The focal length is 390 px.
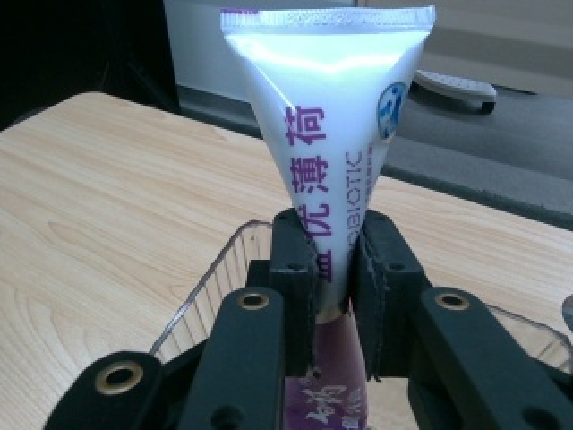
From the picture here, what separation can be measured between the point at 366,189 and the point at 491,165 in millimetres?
1496

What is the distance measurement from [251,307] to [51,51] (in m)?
1.588

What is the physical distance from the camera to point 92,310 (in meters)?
0.252

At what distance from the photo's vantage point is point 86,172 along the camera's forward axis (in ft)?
1.174

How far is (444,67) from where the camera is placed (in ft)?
3.863

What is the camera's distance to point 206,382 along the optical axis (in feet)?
0.171

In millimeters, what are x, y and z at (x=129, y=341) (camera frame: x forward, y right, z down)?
(235, -94, 76)

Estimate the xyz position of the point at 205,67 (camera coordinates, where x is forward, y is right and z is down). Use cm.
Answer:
(158.6, -33.0, -60.1)

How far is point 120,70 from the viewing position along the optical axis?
1350 millimetres

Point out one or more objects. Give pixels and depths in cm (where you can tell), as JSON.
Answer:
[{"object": "clear cup", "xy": [212, 287]}, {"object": "tube", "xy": [323, 115], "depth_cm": 7.7}]

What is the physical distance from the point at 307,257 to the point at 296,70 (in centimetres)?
3.7

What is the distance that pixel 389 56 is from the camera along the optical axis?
0.075 m

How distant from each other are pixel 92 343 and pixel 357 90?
230 mm

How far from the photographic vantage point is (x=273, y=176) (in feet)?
1.169

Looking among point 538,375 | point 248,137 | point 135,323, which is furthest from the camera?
point 248,137

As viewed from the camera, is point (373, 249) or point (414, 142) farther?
point (414, 142)

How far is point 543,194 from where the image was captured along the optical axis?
4.161ft

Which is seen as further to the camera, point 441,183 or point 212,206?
point 441,183
